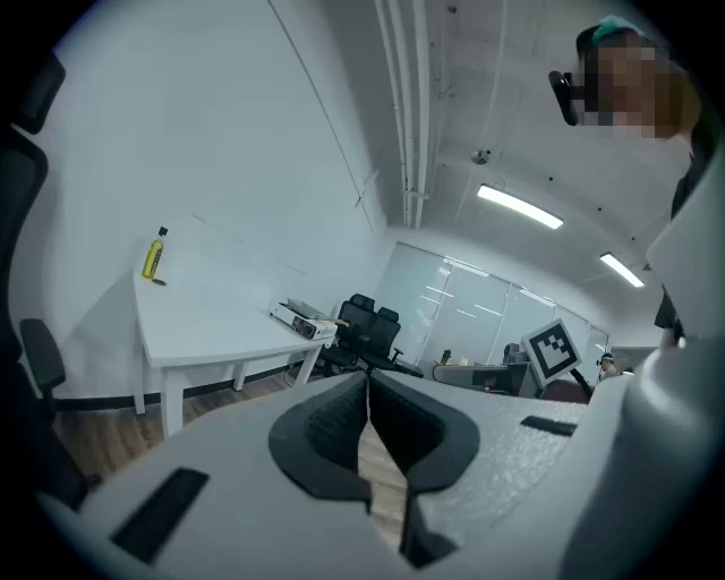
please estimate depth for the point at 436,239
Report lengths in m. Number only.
3.02
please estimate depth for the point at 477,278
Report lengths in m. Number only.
2.74
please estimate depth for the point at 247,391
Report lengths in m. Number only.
1.17
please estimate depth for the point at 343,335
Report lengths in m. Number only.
2.25
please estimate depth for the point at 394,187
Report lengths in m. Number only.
2.78
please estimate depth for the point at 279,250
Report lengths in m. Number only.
1.17
